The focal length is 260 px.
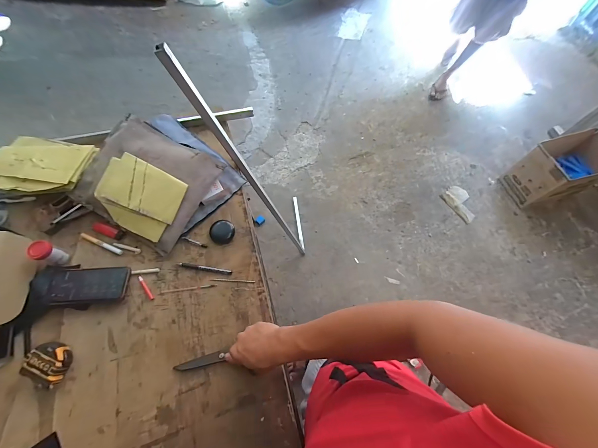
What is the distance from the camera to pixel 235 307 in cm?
59.0

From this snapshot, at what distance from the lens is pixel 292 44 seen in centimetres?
238.4

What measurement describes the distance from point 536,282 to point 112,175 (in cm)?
206.1

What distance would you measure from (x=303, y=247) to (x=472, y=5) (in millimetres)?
1944

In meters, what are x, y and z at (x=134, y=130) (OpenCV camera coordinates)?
(-0.410, -0.234, 0.648)

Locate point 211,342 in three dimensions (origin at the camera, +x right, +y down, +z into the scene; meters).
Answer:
(-0.192, 0.259, 0.566)

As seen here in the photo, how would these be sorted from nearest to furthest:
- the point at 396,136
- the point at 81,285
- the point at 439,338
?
the point at 439,338, the point at 81,285, the point at 396,136

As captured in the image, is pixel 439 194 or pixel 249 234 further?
pixel 439 194

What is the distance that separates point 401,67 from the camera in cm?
221.0

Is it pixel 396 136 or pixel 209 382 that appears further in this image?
pixel 396 136

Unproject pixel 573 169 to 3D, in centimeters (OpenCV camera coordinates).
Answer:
(170.6, -34.1, 161.3)

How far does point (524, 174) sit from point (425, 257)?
0.807 metres

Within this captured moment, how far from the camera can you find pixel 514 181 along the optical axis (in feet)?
5.468

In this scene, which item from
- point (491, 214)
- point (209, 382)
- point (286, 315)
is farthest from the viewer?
point (491, 214)

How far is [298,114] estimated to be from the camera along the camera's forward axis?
2.030 metres

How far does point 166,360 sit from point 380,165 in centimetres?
168.7

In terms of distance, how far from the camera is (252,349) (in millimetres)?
451

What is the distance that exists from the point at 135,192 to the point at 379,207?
1.408m

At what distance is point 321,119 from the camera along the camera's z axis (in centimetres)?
201.2

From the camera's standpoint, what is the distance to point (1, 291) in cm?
57.4

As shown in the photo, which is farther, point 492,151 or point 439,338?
point 492,151

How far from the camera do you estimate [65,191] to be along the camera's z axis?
61.2cm

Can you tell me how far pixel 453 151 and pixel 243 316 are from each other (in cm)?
192.6
